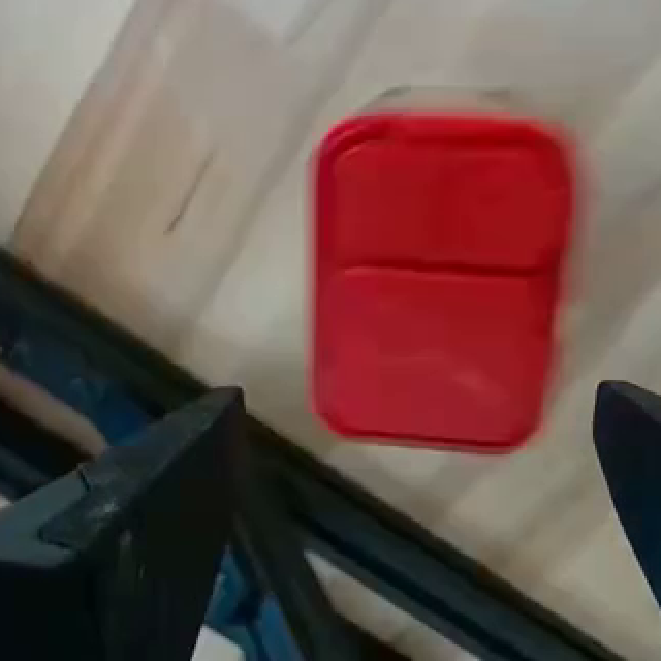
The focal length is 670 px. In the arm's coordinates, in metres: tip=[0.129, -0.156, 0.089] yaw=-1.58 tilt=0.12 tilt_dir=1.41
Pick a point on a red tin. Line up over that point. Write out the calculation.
Red tin: pixel (438, 279)
Going straight down, the gripper lands at: (415, 345)
Gap right in the picture ≈ 0.004 m
Gap up in the picture ≈ 0.014 m
Picture right, in the arm's axes = (cos(yaw), sin(yaw)) = (cos(-1.58), sin(-1.58)) = (-0.009, -1.000)
Picture up, in the arm's axes = (-sin(yaw), cos(yaw)) = (1.000, -0.009)
Move = gap right × picture right + gap up × picture up = 0.004 × (-0.009, -1.000) + 0.014 × (1.000, -0.009) = (0.014, -0.004) m
New position = tip + move = (0.129, -0.156) + (0.014, -0.004) = (0.143, -0.160) m
Length of the move = √(0.014² + (-0.004)²) = 0.015 m
Lined up to begin with (within 0.02 m)? 0.015 < 0.02, so yes
